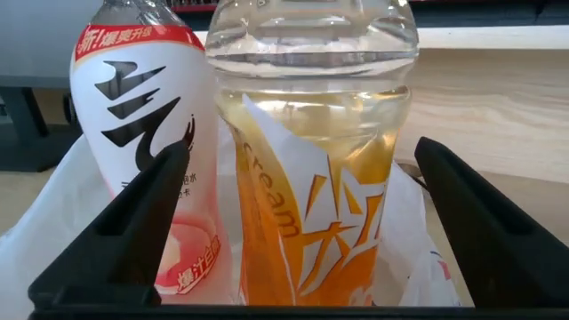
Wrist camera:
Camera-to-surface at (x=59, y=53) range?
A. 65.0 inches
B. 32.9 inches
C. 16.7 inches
C
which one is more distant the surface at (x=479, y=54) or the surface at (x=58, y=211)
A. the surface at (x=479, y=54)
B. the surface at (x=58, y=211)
A
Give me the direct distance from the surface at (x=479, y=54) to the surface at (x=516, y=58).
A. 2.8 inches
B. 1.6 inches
B
